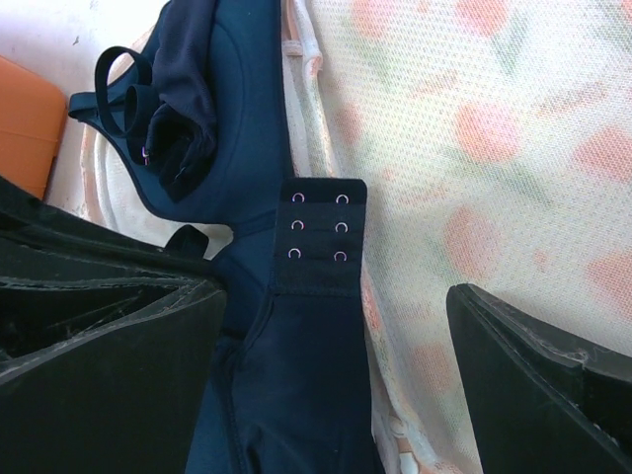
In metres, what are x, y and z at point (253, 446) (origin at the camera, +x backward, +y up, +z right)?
(-0.176, -0.086, -0.025)

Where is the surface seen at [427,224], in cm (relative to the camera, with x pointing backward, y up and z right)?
(-17.8, 0.5, 4.7)

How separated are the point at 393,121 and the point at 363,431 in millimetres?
131

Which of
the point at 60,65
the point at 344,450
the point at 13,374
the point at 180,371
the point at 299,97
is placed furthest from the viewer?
the point at 60,65

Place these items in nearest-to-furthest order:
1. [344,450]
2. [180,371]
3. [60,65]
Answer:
1. [180,371]
2. [344,450]
3. [60,65]

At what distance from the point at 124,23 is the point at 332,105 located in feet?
0.769

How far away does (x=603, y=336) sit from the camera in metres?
0.136

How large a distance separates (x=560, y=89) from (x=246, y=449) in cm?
18.5

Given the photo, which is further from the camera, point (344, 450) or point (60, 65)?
point (60, 65)

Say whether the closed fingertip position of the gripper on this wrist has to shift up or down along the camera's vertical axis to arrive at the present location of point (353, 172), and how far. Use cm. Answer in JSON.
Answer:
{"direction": "up", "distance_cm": 4.9}

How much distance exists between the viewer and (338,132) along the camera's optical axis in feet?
0.689

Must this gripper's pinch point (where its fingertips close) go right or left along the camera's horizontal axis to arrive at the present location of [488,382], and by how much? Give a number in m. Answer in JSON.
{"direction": "right", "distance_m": 0.039}

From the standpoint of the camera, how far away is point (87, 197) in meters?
0.340

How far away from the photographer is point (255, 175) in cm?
19.7

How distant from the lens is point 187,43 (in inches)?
8.65

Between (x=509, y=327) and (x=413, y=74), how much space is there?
130 millimetres

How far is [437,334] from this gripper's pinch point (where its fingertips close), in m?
0.054

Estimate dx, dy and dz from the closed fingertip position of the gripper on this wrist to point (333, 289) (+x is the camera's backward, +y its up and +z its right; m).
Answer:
(-0.026, -0.003, 0.001)

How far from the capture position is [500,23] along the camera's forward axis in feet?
0.541

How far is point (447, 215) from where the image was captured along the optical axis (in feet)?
0.567

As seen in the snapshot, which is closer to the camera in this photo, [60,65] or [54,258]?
[54,258]

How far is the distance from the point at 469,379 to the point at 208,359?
82 mm

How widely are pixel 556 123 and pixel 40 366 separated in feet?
0.542

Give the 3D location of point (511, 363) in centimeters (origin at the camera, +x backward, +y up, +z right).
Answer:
(-9.4, -2.9, 4.4)

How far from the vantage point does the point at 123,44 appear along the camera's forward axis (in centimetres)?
34.7

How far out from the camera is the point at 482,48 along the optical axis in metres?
0.169

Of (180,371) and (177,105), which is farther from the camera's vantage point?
(177,105)
